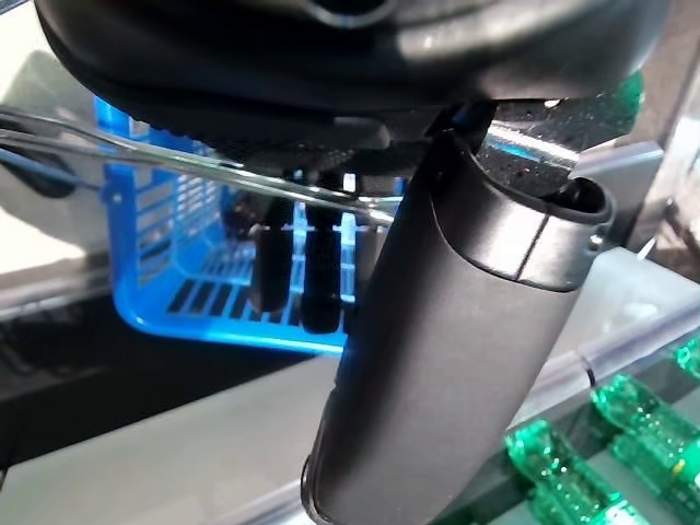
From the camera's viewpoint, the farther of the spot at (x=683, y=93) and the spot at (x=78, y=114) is the spot at (x=683, y=93).
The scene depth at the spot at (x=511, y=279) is 2.4 in.
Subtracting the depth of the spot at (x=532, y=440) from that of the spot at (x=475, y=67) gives -12.9 in.
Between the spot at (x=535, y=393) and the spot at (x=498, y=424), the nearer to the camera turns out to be the spot at (x=498, y=424).
